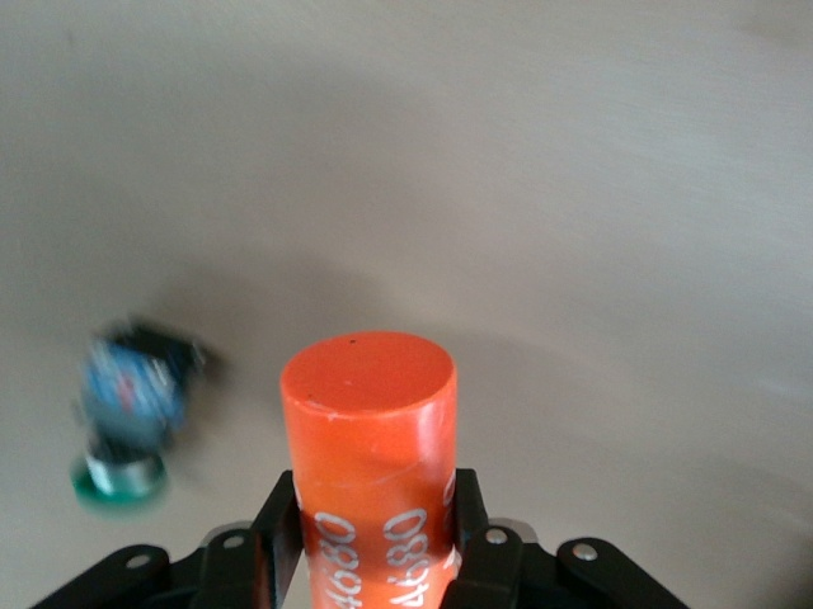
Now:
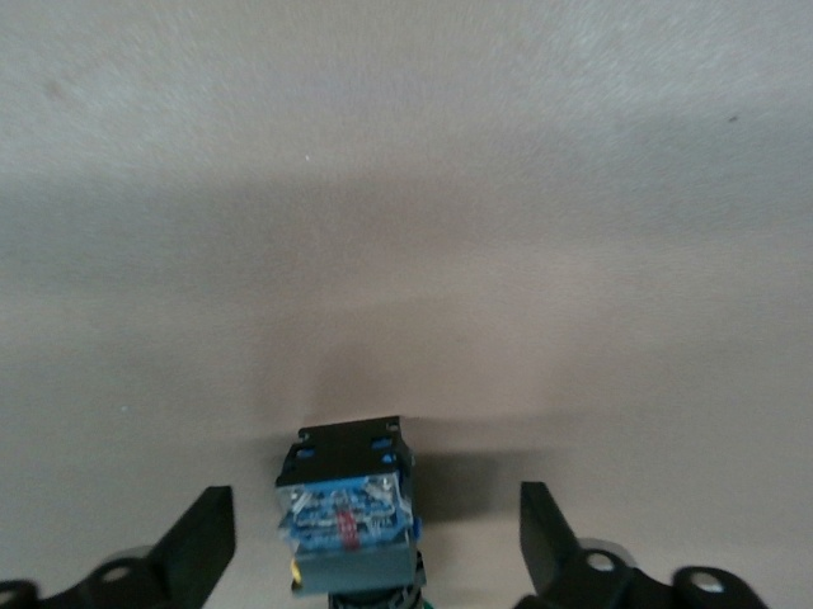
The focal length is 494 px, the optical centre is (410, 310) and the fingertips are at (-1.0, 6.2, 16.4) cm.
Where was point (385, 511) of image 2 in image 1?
[151, 388]
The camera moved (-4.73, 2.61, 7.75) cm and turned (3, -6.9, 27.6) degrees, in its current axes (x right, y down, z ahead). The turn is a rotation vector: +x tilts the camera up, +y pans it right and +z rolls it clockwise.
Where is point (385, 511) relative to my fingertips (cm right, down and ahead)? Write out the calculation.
Match in image 1: (151, 388)
Lens distortion: small
Without the rotation = (151, 388) rotated by (-3, 6.9, -27.6) degrees = (285, 504)
Disparity in x = 285 - 385 = -100 px
Pixels from centre = 285 - 410 = -125 px
Depth = (focal length · move right - pixels from centre · move ahead) / disparity = (494 · (-4.73) - (-125) · 7.75) / (-100) = (-2336.62 - (-968.75)) / (-100) = -1367.87 / (-100) = 13.7 cm
Right of the camera = (x - centre x) · depth / focal length = (385 - 410) · 13.7 / 494 = -0.7 cm
Down from the camera = (y - centre y) · depth / focal length = (511 - 310) · 13.7 / 494 = 5.6 cm
From the fingertips = (right, down, depth) - fingertips = (-0.7, 5.6, 13.7) - (-1.0, 6.2, 16.4) = (0.3, -0.6, -2.7) cm
If I closed now, would that point be between the fingertips? maybe
